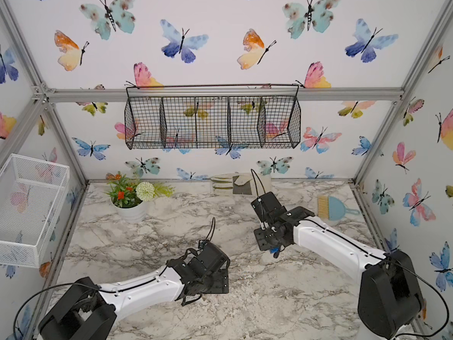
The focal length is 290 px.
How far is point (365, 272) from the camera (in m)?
0.481
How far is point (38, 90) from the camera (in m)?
0.920
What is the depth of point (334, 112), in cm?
103.9
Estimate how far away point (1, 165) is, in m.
0.716
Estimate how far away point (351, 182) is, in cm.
126.2
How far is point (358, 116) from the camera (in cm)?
104.1
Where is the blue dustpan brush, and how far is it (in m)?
(329, 208), 1.138 m
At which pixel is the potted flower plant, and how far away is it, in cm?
(123, 192), 97.7 cm
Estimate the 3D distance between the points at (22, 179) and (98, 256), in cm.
34.4
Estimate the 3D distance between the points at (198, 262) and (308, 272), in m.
0.470
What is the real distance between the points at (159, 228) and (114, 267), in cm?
21.5
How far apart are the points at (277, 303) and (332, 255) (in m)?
0.400
